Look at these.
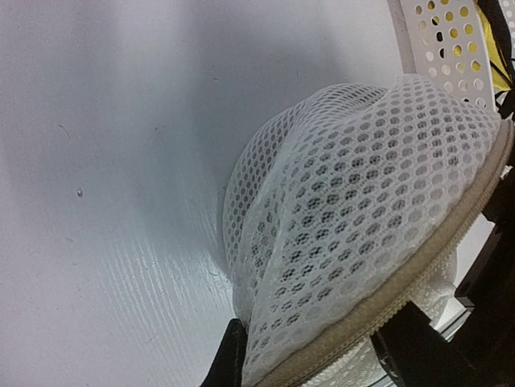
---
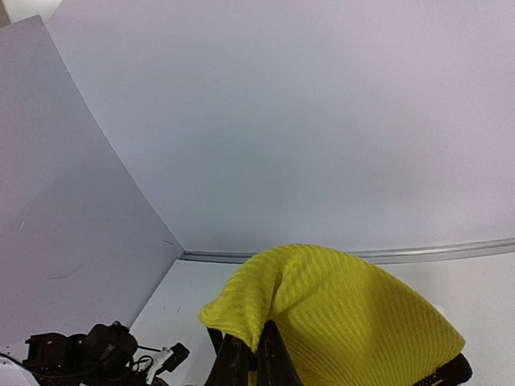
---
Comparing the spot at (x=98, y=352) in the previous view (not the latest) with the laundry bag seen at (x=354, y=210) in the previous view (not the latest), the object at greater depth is the spot at (x=98, y=352) in the previous view (not the latest).
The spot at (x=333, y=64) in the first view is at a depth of 18.4 cm.
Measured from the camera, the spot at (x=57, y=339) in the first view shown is 15.2 cm away.
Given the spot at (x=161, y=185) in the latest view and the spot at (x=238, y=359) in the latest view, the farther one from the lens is the spot at (x=161, y=185) in the latest view.
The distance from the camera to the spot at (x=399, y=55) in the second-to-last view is 20.3 cm.
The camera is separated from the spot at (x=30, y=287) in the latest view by 53.2 cm.
